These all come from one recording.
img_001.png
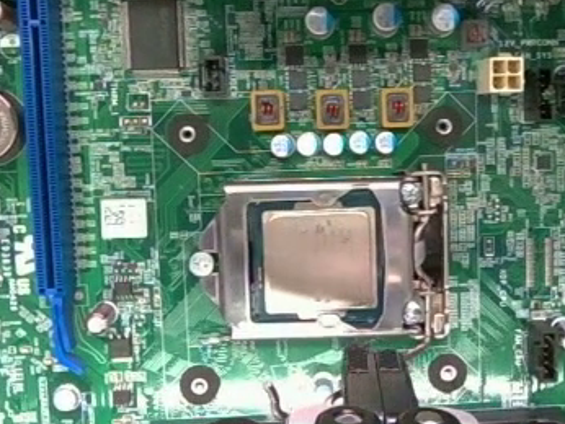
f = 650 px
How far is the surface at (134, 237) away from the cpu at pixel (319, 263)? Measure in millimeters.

55

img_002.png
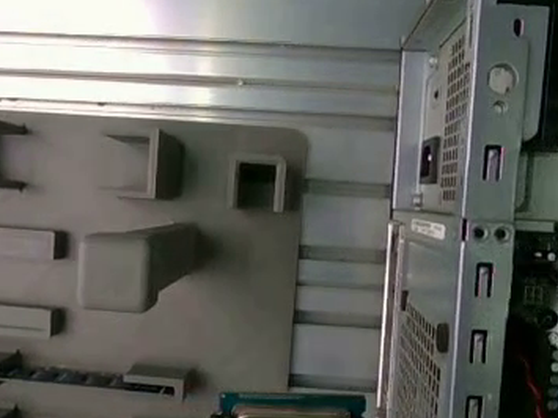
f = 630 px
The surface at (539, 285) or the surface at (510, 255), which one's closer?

surface at (510, 255)

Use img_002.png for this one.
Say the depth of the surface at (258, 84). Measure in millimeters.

378

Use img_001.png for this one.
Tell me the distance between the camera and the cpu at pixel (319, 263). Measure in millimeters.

189

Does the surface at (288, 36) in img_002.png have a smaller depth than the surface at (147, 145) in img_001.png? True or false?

false

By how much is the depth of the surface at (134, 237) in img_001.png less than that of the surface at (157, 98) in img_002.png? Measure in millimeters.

185

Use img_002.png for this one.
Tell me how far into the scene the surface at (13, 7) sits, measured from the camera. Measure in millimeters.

385

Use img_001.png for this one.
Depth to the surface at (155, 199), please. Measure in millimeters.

194

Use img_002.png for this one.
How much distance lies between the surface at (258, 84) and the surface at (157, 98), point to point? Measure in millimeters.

62

